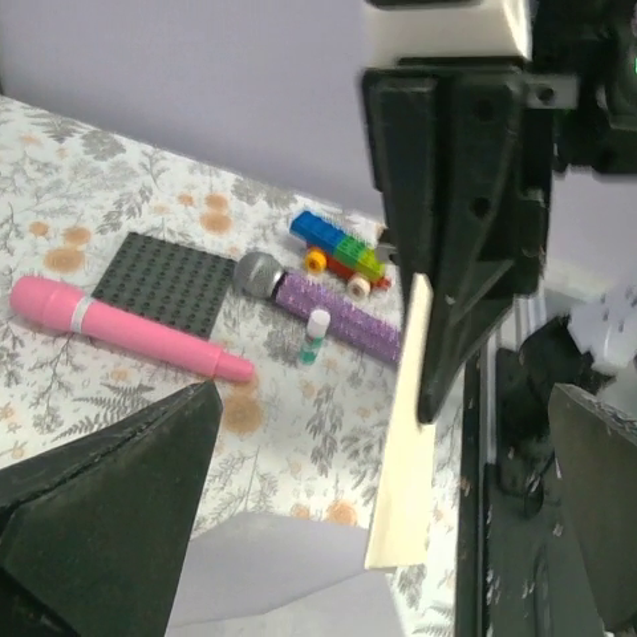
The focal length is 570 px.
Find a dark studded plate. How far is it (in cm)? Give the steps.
Pixel: (166, 282)
Edges: (110, 262), (221, 300)
Apparent size = √((221 − 110)² + (300 − 262)²) = 117 px
Actual size ≈ 12.7 cm
Distance from the camera = focal length × actual size ÷ apparent size = 570 × 12.7 ÷ 117 = 61.9 cm
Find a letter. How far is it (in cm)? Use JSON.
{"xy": [408, 445], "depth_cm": 20.0}
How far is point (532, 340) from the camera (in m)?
0.58
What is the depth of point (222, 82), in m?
0.74
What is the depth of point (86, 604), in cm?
8.6
